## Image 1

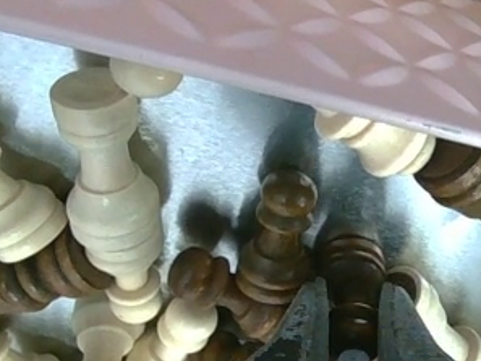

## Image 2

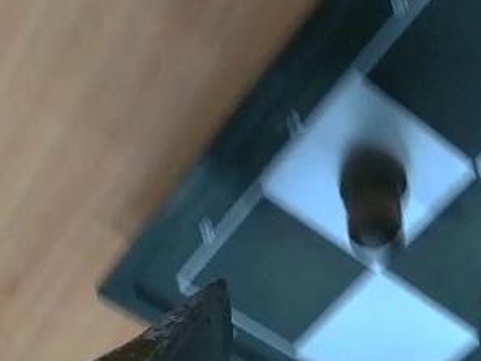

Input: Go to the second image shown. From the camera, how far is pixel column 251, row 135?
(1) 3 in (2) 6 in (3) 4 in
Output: 2
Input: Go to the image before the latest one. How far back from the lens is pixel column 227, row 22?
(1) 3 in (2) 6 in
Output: 1
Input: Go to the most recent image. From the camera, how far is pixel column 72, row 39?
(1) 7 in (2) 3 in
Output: 1
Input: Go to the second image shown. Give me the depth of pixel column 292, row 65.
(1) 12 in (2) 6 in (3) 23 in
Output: 2
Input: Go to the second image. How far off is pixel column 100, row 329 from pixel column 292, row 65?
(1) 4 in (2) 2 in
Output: 1
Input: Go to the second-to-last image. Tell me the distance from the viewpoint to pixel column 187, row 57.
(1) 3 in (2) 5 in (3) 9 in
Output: 1
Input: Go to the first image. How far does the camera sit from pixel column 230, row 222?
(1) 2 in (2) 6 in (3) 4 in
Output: 2
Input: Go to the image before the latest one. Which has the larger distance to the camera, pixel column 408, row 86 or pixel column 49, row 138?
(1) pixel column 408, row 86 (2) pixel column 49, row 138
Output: 2
